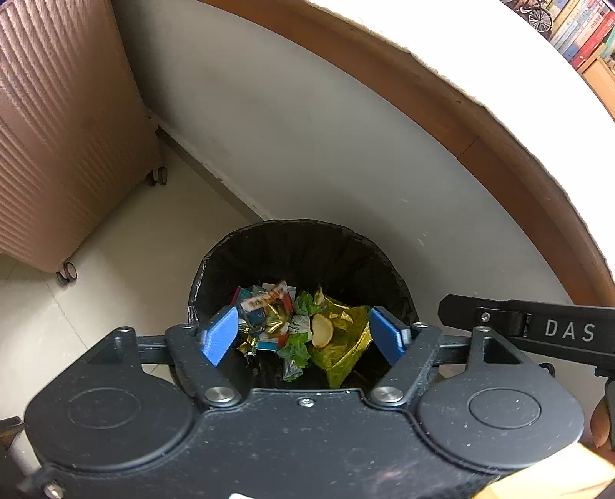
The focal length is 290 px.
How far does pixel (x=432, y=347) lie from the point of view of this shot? Depth: 0.082 m.
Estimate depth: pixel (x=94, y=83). 0.353 m or so.
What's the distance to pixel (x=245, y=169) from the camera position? That's 0.576 m.
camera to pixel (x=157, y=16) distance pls Roughly 0.333 m.
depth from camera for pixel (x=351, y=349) Pixel (x=351, y=349) sits about 0.399 m away.
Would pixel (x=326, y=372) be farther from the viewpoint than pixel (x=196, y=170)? nope
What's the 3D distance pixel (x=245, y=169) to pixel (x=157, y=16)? 0.369 m
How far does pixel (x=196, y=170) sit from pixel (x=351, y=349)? My estimate is 0.651 m.
